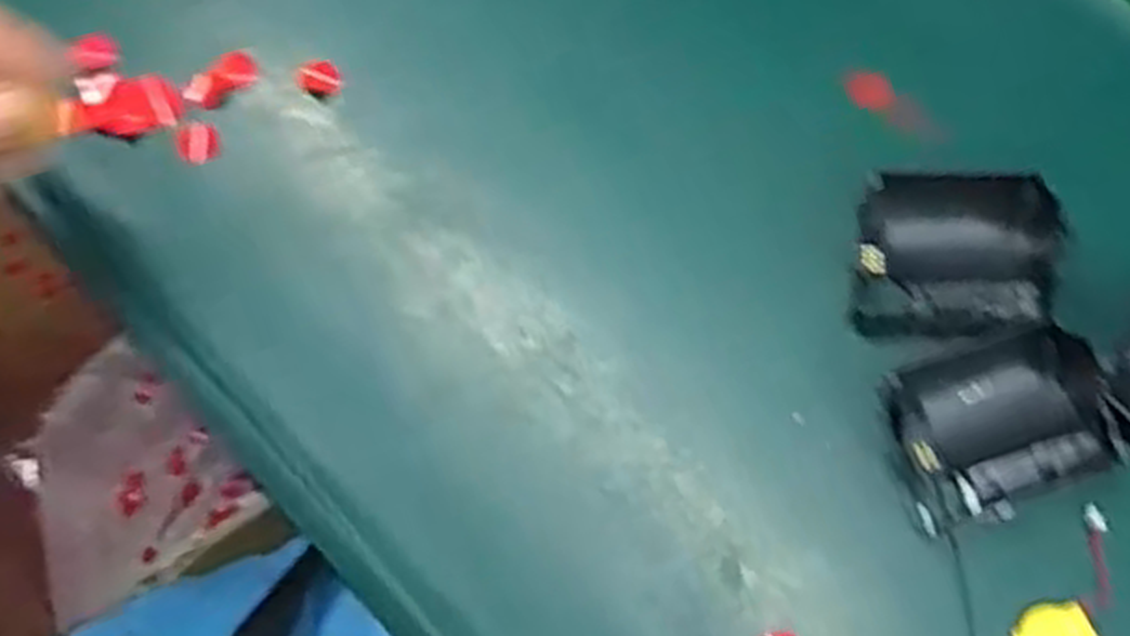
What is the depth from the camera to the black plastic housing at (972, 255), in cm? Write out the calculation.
Opposite edges: (855, 251), (1065, 251)
Physical size across the line of sight ≈ 7.6 cm
Size in the image = 1065 - 855 = 210 px
Focal length ≈ 1150 px
Distance = focal length × physical size / size in the image = 1150 × 7.6 / 210 = 41.6 cm
